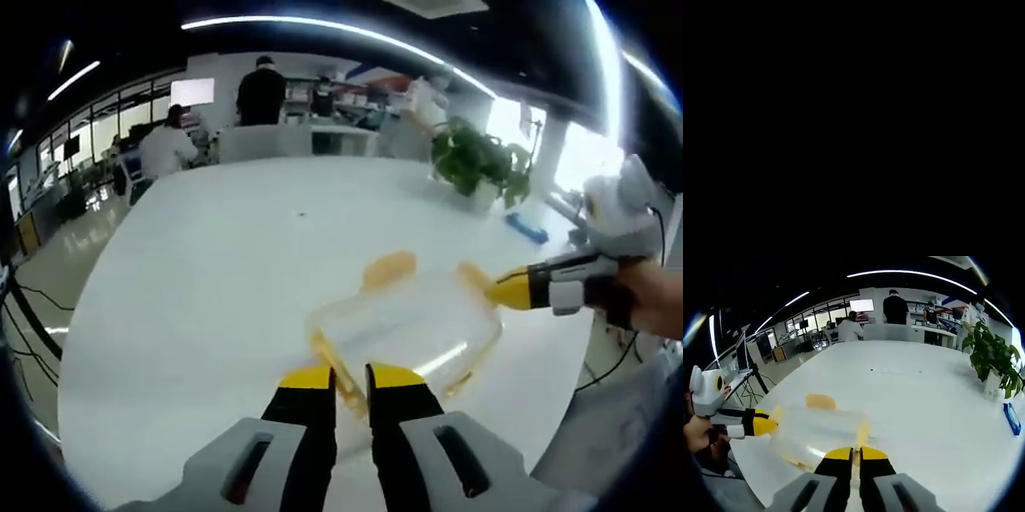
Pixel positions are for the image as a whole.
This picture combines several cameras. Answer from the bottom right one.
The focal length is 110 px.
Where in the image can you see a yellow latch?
(863, 434)

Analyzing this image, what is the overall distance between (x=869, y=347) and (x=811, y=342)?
156.49 inches

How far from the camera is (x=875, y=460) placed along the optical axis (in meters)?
0.079

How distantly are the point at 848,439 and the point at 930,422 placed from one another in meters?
0.196

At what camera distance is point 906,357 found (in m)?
0.528

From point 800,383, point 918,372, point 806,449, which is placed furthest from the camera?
point 800,383

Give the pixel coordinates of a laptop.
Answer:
[739,360]

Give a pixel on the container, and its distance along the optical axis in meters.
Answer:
(816, 429), 0.231 meters

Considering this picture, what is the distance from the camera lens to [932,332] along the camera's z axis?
2.107m

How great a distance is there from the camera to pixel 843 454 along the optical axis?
8.8 centimetres

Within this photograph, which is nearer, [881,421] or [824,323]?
[881,421]

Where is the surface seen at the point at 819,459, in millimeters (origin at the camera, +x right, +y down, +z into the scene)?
(-66, 127, 175)

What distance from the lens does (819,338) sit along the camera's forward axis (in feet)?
13.967

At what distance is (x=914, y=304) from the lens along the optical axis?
9.166ft

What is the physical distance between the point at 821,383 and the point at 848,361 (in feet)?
0.698

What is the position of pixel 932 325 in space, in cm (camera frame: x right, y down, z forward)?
(233.1, -199.1, 234.2)

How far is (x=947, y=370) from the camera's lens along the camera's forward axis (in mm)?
386

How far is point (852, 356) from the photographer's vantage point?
0.635 metres

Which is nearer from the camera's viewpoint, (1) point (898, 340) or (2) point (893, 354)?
(2) point (893, 354)

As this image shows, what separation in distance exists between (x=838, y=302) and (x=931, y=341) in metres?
4.026
